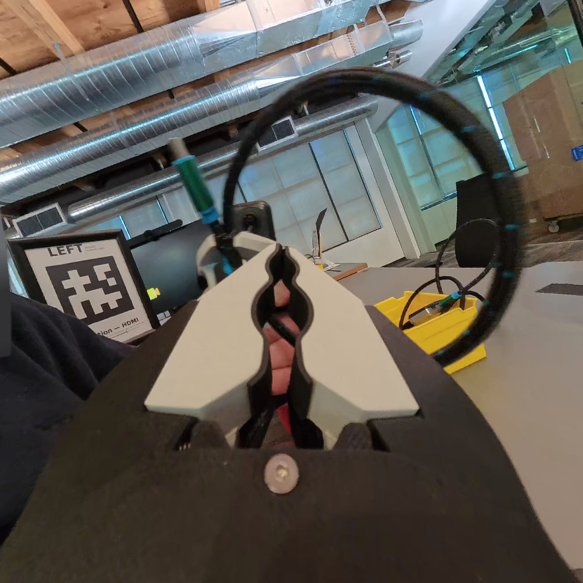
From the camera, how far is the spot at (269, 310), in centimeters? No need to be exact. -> 11 centimeters
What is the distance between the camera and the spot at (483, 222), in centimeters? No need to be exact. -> 128 centimeters
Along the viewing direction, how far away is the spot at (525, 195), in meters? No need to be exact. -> 3.60 meters
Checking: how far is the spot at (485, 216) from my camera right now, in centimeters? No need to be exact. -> 126 centimeters
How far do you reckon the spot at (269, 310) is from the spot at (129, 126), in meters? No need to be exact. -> 3.67 meters
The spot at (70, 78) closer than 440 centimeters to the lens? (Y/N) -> Y
